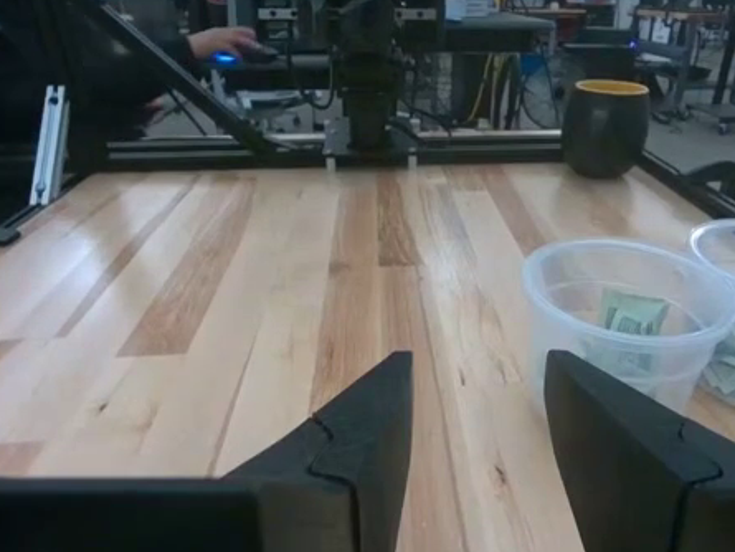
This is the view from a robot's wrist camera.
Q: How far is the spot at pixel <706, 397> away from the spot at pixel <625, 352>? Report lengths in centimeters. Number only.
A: 12.1
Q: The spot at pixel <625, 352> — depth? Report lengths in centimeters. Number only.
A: 23.3
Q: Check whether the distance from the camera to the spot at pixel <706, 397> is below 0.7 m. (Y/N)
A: Y
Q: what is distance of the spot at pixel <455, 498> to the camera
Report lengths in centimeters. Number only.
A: 26.3
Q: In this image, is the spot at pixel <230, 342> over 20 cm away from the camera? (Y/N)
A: Y
